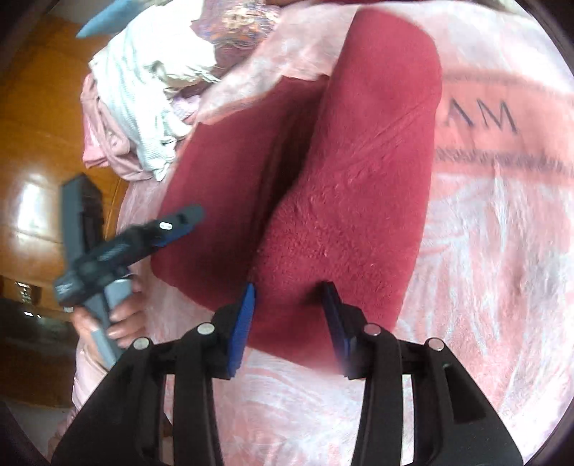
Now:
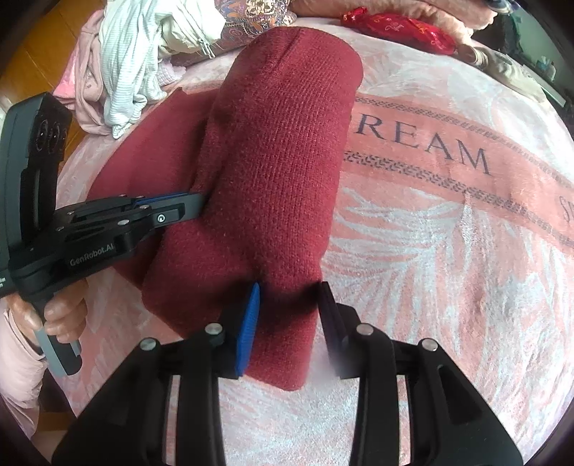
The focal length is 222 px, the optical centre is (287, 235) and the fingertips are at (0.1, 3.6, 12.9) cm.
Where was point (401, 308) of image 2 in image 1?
[439, 299]
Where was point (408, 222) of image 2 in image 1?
[438, 212]
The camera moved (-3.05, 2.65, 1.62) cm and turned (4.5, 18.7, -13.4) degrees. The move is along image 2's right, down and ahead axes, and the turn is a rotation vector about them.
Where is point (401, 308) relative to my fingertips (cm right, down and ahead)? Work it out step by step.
Same point in image 1: (439, 299)
Lens distortion: too large to triangulate
Depth by eye ≈ 13.5 cm
Right of the camera ≈ 8.1 cm
Down from the camera ≈ 5.1 cm
Offset = (right, down, depth) − fingertips = (8.1, 5.1, 13.5) − (0.1, 3.6, 12.9) = (8.0, 1.5, 0.6) cm
Between the fingers? no
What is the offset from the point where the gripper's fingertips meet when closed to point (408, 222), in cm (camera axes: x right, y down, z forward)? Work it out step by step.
Same point in image 1: (438, 212)
Lens distortion: too large to triangulate
Depth by eye ≈ 15.6 cm
Right of the camera ≈ 9.6 cm
Down from the camera ≈ -1.1 cm
Offset = (right, down, depth) − fingertips = (9.6, -1.1, 15.6) − (0.1, 3.6, 12.9) = (9.5, -4.7, 2.7) cm
Between the fingers? no
